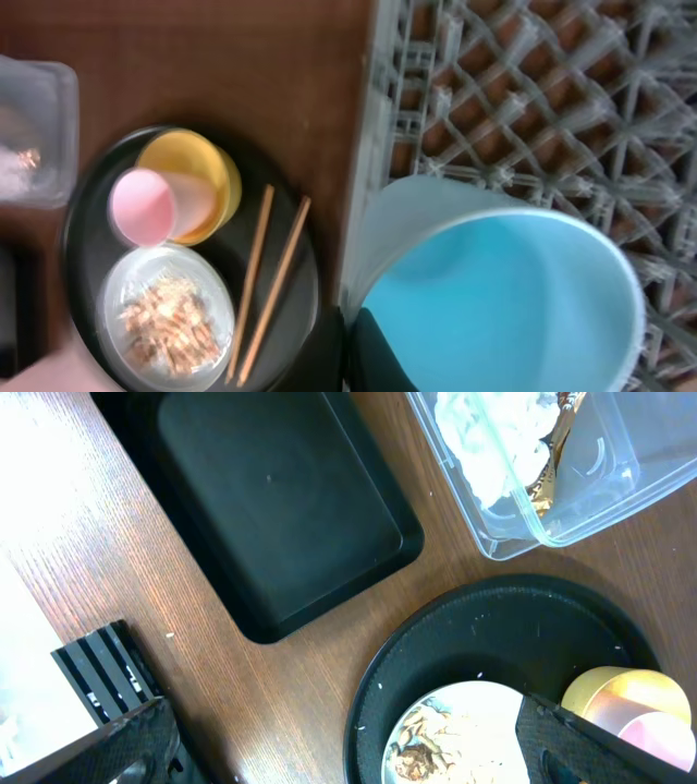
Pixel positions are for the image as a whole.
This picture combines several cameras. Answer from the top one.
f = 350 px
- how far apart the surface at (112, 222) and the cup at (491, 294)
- Around 48.3 centimetres
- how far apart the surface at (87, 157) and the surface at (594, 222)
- Around 58.9 centimetres
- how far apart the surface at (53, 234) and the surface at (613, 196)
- Around 66.8 centimetres
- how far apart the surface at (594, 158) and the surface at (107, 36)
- Around 57.1 centimetres
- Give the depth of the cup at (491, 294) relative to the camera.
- Around 13.4 centimetres
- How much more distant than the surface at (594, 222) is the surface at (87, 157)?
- Around 15.3 centimetres
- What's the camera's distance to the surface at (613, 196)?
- Around 30.6 centimetres
